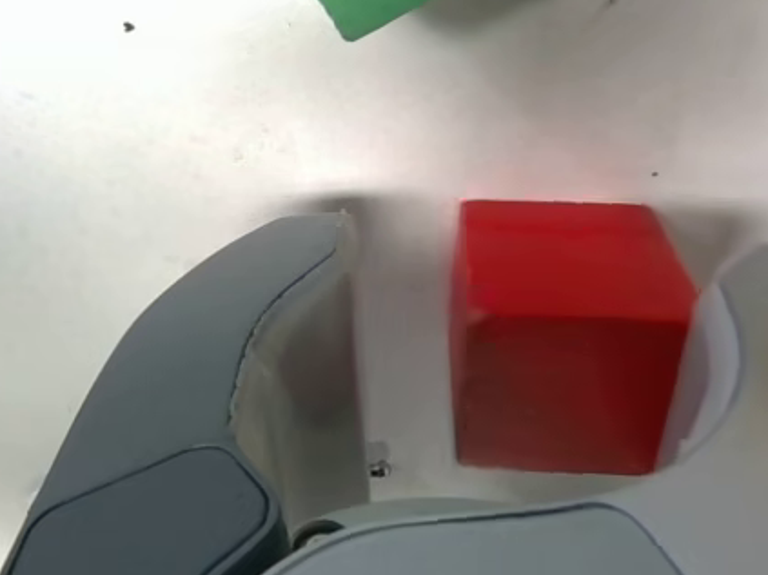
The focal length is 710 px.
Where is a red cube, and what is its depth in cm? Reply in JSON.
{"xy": [574, 294], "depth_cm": 11.4}
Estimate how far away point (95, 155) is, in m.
0.15
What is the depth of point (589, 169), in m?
0.14
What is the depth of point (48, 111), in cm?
14.6
